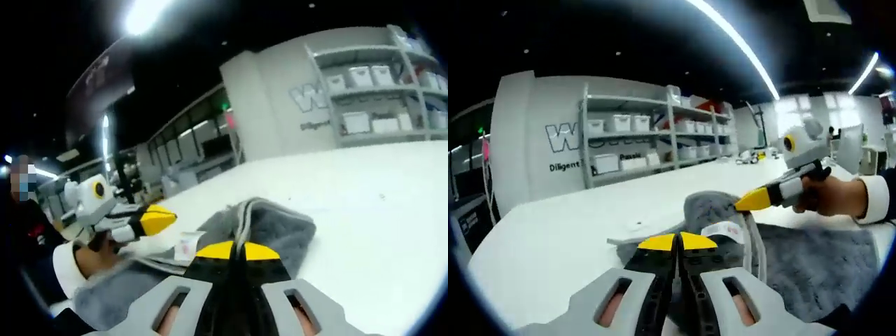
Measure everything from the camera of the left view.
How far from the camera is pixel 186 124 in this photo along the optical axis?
4.34 m

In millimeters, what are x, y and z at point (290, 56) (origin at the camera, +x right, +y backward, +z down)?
(1009, -1873, -2077)

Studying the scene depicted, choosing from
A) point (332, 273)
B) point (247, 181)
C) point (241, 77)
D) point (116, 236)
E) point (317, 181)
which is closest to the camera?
point (332, 273)

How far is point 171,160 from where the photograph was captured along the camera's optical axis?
4975 millimetres

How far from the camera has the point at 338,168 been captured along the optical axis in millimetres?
412

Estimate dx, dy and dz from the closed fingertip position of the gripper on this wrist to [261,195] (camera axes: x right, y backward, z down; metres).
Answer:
(0.069, -0.284, 0.005)

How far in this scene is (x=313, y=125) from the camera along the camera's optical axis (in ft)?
6.72

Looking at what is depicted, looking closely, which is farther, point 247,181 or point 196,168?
point 196,168

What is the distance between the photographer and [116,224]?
0.16 meters

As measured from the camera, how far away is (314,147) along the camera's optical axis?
85.26 inches

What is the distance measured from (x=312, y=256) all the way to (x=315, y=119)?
2.41m

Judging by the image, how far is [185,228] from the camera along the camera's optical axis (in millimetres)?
324

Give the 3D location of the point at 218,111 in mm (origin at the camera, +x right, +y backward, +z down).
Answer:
(-378, -3652, -1624)

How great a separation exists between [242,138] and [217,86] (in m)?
1.78

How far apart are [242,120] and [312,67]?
166.8 centimetres

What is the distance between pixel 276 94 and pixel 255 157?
1223 millimetres

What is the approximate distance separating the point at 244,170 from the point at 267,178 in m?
0.28

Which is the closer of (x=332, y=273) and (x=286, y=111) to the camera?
(x=332, y=273)

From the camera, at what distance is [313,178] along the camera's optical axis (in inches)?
15.97

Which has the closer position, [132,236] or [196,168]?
[132,236]

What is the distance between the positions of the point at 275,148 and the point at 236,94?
1.27m

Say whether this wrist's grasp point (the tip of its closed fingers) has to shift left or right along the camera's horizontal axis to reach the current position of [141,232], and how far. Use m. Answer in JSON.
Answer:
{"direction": "left", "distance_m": 0.140}

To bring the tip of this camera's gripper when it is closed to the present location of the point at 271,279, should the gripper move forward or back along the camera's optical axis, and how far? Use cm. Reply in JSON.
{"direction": "back", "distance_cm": 6.5}

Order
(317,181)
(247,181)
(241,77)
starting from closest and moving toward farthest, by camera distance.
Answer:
1. (317,181)
2. (247,181)
3. (241,77)

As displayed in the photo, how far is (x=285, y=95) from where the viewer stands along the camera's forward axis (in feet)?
6.98

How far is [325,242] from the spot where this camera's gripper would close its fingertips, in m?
0.13

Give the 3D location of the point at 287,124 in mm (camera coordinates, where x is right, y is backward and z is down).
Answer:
(902, -2265, -820)
